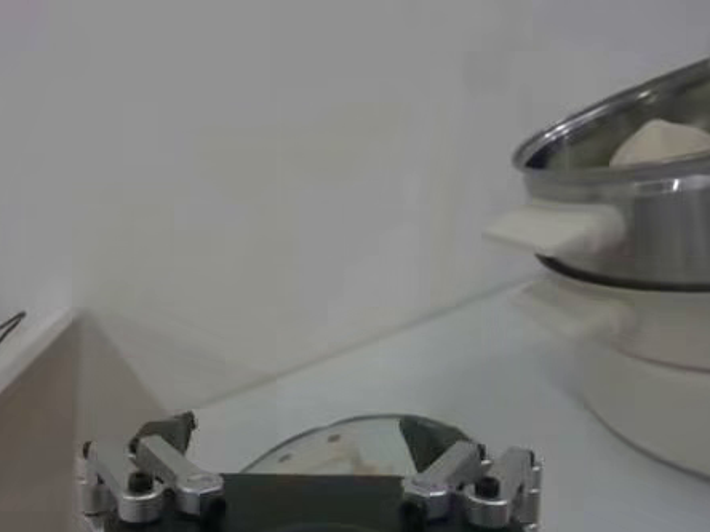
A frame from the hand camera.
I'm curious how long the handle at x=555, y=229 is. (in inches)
3.1

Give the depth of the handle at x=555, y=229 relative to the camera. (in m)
0.303

